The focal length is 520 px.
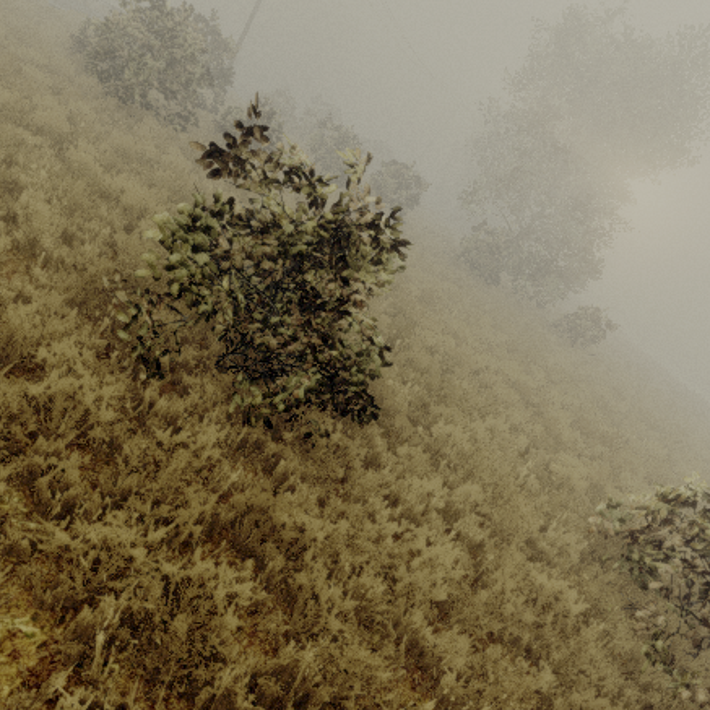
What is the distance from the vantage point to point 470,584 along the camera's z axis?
207 inches

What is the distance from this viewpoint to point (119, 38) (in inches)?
587

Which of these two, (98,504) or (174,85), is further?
(174,85)

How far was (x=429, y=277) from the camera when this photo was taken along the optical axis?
17456 mm

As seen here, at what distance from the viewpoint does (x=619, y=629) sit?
5.31 metres

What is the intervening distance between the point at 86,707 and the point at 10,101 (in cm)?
994

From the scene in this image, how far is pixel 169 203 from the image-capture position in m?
9.65

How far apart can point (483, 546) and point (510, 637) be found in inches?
49.8

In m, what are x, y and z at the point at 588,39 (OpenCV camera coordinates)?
(10.84, -14.51, 23.78)

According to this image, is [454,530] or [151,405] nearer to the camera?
[151,405]

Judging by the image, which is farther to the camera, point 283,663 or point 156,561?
point 156,561

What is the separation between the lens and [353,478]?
225 inches

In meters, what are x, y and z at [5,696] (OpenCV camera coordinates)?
(-1.82, 1.79, 2.78)

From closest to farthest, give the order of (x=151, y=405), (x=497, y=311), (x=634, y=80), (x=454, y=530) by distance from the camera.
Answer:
(x=151, y=405), (x=454, y=530), (x=497, y=311), (x=634, y=80)

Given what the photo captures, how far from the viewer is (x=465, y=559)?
5.29 metres

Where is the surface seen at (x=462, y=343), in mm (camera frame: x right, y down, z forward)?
(2703, -272, 12844)

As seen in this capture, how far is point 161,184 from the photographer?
1035 cm

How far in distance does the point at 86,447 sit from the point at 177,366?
1.58 m

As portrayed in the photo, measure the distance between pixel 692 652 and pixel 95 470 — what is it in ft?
23.9

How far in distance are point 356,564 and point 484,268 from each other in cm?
2176

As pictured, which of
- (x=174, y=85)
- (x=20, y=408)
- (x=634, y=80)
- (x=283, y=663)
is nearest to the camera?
(x=283, y=663)

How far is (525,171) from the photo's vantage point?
23835mm

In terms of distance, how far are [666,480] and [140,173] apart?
14.0 meters
